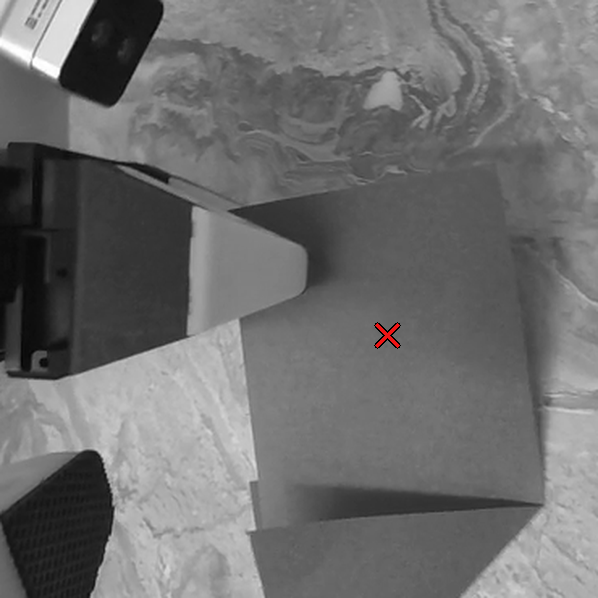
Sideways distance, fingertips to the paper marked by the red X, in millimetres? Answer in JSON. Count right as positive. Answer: {"right_mm": 4}
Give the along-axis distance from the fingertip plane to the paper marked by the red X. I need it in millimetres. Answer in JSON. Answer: {"estimate_mm": 91}
